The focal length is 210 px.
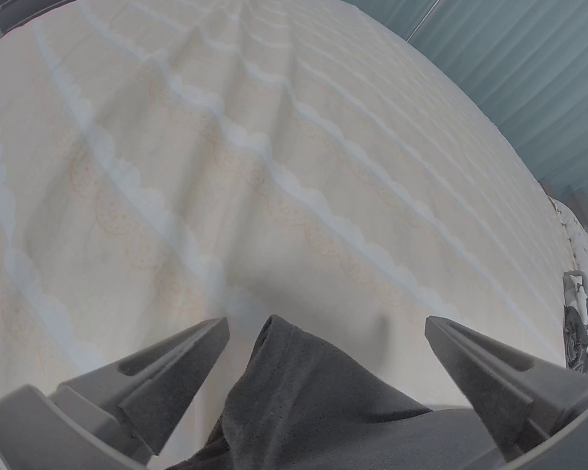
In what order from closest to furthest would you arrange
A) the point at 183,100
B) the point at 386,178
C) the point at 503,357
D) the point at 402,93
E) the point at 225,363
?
the point at 503,357
the point at 225,363
the point at 183,100
the point at 386,178
the point at 402,93

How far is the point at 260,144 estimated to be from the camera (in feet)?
0.46

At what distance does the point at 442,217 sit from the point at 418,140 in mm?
118

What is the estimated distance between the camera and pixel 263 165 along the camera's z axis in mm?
137

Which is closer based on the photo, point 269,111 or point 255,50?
point 269,111

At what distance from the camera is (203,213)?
0.378 feet

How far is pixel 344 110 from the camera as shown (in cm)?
20.0

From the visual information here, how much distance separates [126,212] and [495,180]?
1.813ft

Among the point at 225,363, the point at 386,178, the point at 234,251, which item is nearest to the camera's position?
the point at 225,363

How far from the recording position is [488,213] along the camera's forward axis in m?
0.24

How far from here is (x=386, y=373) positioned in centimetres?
11.2

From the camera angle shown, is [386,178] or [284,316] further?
[386,178]

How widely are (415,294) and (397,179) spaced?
0.11 metres

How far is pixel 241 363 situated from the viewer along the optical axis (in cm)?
9.4

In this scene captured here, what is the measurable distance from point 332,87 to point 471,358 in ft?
0.88

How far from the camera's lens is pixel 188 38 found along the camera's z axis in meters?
0.16

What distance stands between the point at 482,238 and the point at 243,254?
0.900 ft

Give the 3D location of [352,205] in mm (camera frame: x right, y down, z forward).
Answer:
(43, -22, 153)

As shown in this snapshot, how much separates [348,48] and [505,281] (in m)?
0.45

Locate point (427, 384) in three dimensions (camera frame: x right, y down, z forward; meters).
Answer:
(0.089, 0.108, 0.116)

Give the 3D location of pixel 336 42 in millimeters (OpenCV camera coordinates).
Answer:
(66, -347, 293)

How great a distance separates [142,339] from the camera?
8.3cm

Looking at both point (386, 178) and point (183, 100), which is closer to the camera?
point (183, 100)
